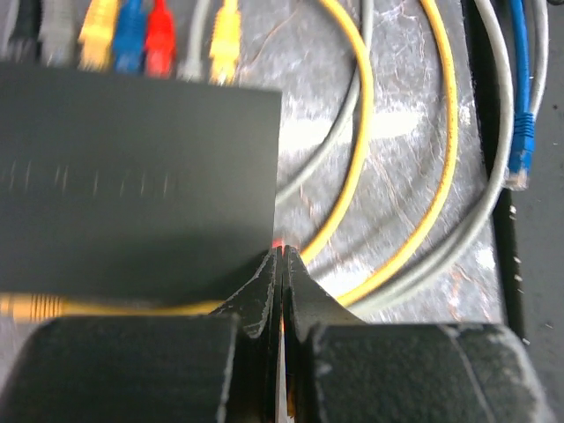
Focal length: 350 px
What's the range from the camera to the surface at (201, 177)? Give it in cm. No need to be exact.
about 15 centimetres
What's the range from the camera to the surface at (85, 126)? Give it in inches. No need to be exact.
about 6 inches
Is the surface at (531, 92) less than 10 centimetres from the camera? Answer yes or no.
no
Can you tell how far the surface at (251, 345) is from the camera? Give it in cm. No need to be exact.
about 4 centimetres
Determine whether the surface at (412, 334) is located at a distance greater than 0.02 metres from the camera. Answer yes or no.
yes
